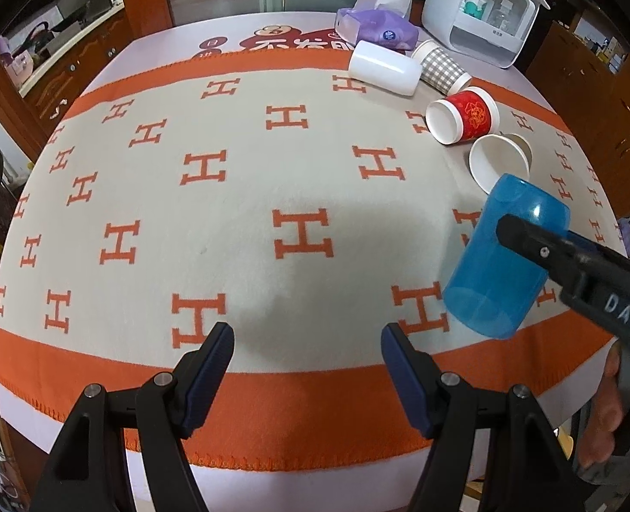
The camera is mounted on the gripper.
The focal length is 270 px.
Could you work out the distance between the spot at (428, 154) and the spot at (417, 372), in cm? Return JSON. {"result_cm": 27.3}
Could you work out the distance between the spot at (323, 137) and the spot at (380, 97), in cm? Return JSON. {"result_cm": 13.3}
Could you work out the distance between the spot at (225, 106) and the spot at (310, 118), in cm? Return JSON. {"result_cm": 11.5}
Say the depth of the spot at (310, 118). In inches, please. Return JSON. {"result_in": 11.4}
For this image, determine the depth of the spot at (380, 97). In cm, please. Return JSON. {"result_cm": 32.1}
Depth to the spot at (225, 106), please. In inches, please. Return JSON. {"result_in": 11.5}
